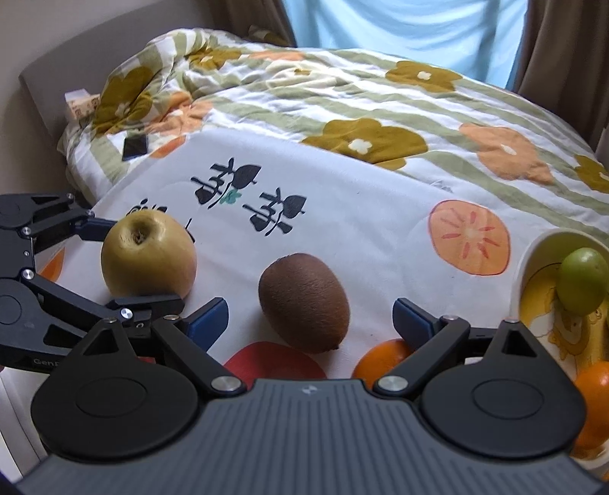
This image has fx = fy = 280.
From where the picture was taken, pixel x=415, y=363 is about 7 cm away.
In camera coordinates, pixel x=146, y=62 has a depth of 72 cm.
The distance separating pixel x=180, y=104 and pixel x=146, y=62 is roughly 21 cm.
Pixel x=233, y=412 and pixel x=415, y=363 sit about 5 cm from each other.
